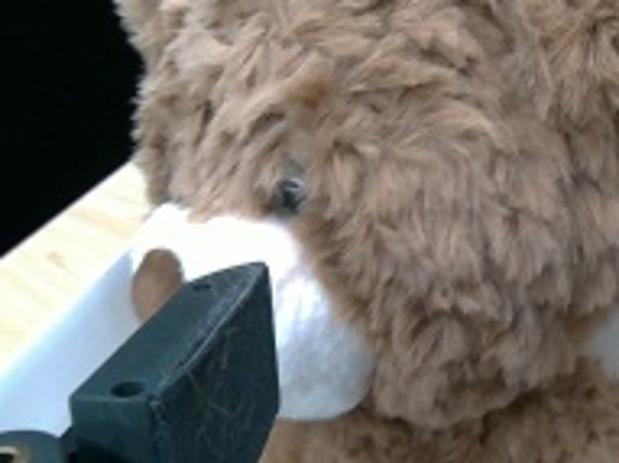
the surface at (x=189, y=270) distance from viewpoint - 14.1 centimeters.
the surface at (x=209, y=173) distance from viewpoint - 14.2 centimeters.
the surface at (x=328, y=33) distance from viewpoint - 12.7 centimeters.
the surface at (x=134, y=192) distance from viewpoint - 58.7 centimeters.
